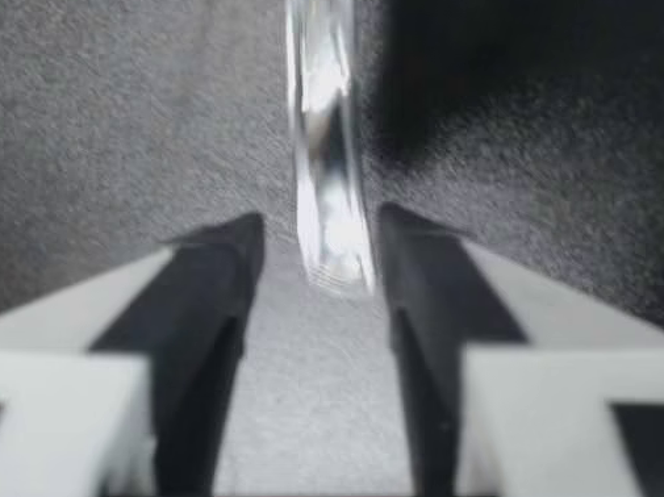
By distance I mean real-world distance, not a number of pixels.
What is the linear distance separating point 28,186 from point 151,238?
37mm

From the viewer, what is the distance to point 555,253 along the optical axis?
17.1 cm

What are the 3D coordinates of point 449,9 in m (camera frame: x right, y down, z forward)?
(0.021, -0.043, 0.152)

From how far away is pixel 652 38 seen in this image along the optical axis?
0.143 metres

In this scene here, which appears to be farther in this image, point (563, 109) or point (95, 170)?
point (95, 170)

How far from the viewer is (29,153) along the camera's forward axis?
0.677 ft

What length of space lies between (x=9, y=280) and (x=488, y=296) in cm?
18.6

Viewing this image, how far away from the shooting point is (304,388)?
216 millimetres

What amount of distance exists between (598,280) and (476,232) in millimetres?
26

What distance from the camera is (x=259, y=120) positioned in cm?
17.8

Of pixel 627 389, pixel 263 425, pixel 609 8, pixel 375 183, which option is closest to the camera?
pixel 627 389

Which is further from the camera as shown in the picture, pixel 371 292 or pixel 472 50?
pixel 371 292

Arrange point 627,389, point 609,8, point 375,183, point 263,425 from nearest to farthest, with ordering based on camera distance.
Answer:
point 627,389, point 609,8, point 375,183, point 263,425

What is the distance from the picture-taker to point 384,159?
17.3 centimetres

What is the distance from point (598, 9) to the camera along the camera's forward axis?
143mm

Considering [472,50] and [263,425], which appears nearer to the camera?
[472,50]

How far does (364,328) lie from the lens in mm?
198

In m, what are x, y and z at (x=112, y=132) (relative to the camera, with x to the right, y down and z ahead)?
(-0.051, -0.027, 0.193)

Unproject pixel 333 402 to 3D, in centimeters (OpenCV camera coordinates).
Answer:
(0.0, 4.0, 21.5)

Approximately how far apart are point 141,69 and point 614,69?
9.7 cm

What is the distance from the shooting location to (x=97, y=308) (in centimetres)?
8.0

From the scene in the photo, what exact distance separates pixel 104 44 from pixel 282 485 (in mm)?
132
